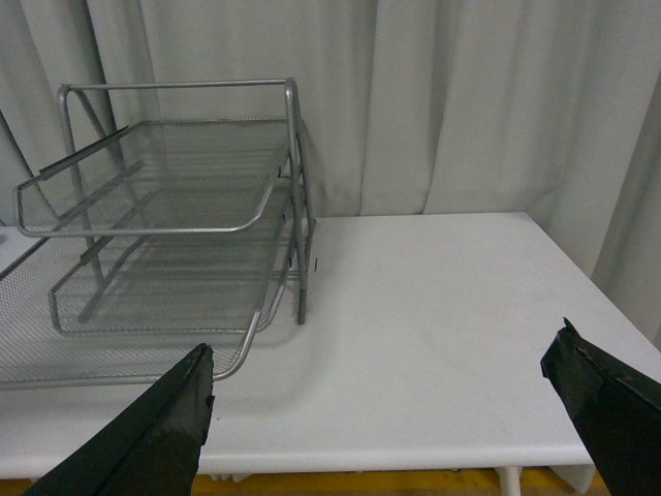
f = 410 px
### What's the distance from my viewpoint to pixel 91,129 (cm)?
Close to 63.6 centimetres.

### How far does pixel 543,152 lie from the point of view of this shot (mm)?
Estimated at 668 millimetres.

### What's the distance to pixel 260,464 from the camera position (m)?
Roughly 0.355 metres.

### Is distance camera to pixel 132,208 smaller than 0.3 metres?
No.

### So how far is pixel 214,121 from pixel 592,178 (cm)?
They're about 58.5 centimetres apart.

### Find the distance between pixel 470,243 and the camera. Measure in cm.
Its depth is about 65.8 centimetres.

